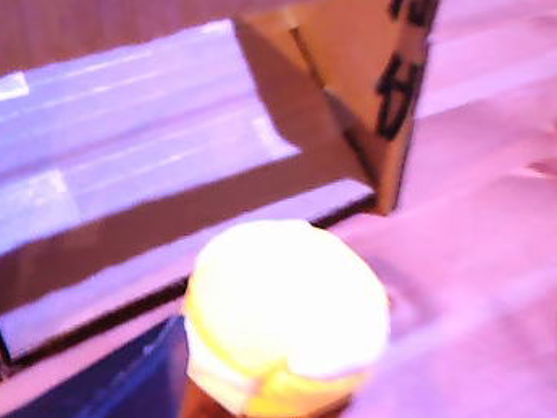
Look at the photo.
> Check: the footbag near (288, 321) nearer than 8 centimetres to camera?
No.
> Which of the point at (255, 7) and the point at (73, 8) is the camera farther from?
point at (255, 7)
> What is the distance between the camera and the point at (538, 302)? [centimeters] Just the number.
25.2
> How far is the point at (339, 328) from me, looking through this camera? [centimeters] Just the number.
19.3
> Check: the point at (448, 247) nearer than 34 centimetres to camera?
Yes.
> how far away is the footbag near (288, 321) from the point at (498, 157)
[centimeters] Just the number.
15.8
